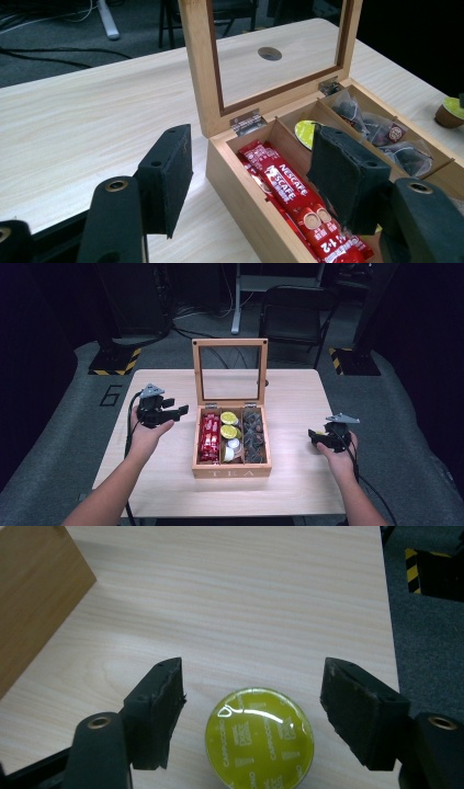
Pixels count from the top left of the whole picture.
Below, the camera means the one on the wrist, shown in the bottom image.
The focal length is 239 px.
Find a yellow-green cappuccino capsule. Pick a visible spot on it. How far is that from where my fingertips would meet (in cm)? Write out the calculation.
Where the fingertips would meet: pixel (250, 671), depth ≈ 11.2 cm
Yellow-green cappuccino capsule: pixel (258, 736), depth ≈ 11.5 cm
Forward = object depth - fingertip depth = 11.5 - 11.2 = 0.3 cm
Right of the fingertips ≈ 0.4 cm
Down from the fingertips ≈ 3.2 cm
Total distance = sqrt(forward^2 + right^2 + down^2) = sqrt(0.3^2 + 0.4^2 + 3.2^2) = 3.2 cm
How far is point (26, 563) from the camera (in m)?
0.163
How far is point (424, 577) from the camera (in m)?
1.184
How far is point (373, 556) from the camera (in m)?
0.248
